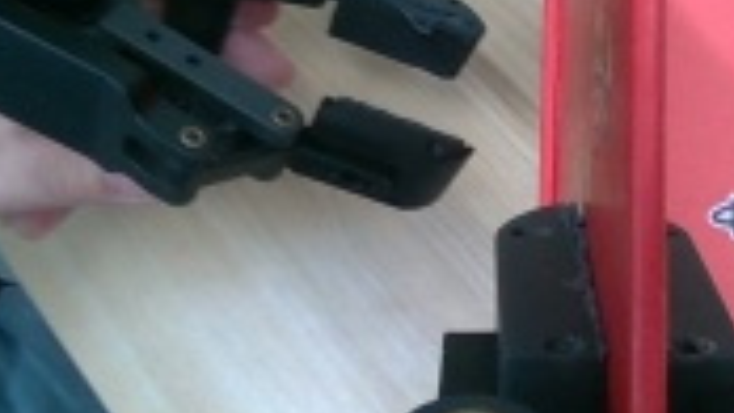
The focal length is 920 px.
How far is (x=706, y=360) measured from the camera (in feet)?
0.239

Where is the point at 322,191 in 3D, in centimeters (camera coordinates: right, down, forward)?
(-1.3, -0.5, 31.5)

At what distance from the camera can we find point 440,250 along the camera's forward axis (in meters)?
0.292

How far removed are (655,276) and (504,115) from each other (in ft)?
0.728

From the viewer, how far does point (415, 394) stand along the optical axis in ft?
0.958

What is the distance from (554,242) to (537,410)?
0.096ft

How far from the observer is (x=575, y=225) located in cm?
10.8

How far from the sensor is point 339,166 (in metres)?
0.234

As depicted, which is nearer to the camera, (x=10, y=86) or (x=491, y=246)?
(x=10, y=86)

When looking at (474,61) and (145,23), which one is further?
(474,61)

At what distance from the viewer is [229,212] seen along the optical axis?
0.334 m

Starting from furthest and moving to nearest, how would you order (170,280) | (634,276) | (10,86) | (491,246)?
(170,280) > (491,246) > (10,86) > (634,276)

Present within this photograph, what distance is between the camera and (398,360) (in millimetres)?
297

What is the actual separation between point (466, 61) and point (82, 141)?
0.356 feet

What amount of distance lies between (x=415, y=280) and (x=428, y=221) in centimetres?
1.9

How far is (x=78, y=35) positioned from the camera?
20.5 centimetres

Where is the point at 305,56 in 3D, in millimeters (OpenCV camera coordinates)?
(-19, -51, 323)

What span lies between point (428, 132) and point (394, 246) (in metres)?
0.070

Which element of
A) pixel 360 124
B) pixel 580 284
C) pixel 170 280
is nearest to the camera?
pixel 580 284

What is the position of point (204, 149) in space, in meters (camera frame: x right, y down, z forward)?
(-0.033, -0.012, 0.204)

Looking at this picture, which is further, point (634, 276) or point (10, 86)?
point (10, 86)

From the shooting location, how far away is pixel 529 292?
0.089m

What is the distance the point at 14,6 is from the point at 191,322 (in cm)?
16.0
